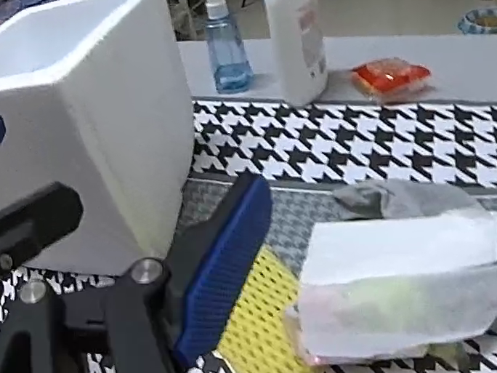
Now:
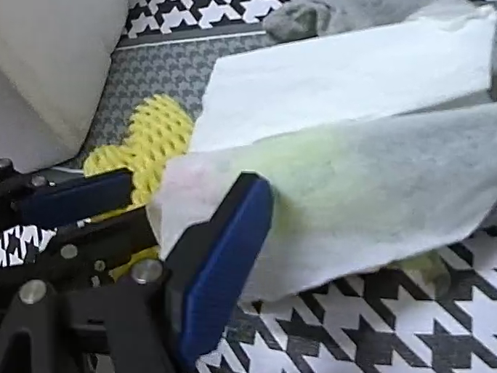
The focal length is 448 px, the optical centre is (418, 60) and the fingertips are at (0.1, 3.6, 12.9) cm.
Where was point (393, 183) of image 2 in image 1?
[444, 304]
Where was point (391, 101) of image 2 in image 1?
[444, 265]
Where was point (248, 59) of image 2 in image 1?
[342, 228]
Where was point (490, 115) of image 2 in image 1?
[496, 271]
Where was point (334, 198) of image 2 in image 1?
[410, 313]
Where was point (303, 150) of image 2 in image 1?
[393, 288]
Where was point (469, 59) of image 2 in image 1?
[487, 246]
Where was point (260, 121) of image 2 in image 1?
[358, 269]
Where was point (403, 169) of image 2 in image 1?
[450, 298]
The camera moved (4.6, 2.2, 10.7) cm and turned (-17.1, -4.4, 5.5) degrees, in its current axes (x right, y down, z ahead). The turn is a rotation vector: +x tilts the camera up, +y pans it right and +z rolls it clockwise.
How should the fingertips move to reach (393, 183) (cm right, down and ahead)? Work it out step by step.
Same point in image 1: (444, 304)
Lens distortion: too large to triangulate
Estimated depth: about 12.0 cm
Right of the camera = (x - centre x) * depth / focal length = (393 - 418) * 12.0 / 448 = -0.7 cm
Down from the camera = (y - centre y) * depth / focal length = (183 - 60) * 12.0 / 448 = 3.3 cm
Offset = (right, down, depth) - fingertips = (-0.7, 3.3, 12.0) - (0.1, 3.6, 12.9) = (-0.8, -0.3, -0.9) cm
Between the fingers? yes
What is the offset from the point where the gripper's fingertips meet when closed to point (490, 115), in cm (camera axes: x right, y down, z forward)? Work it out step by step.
Same point in image 1: (496, 271)
Lens distortion: too large to triangulate
Estimated depth: about 12.3 cm
Right of the camera = (x - centre x) * depth / focal length = (490 - 418) * 12.3 / 448 = 2.0 cm
Down from the camera = (y - centre y) * depth / focal length = (115 - 60) * 12.3 / 448 = 1.5 cm
Offset = (right, down, depth) - fingertips = (2.0, 1.5, 12.3) - (0.1, 3.6, 12.9) = (1.9, -2.1, -0.6) cm
Between the fingers? no
